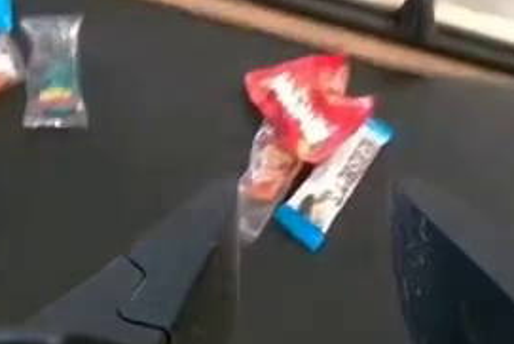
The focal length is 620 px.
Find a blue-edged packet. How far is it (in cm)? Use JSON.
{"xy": [310, 211], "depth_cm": 37.9}
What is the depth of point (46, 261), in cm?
35.9
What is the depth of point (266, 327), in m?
0.360
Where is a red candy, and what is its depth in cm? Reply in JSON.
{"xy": [296, 88], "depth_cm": 40.8}
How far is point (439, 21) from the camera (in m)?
0.426
